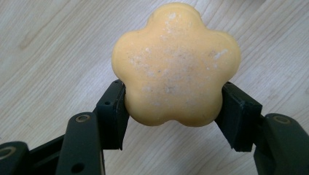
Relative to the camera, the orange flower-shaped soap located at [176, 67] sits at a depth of 6 centimeters.
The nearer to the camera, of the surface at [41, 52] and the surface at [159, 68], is the surface at [159, 68].
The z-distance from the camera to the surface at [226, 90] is 8 centimeters.
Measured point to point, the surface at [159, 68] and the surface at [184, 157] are 13 centimeters apart.
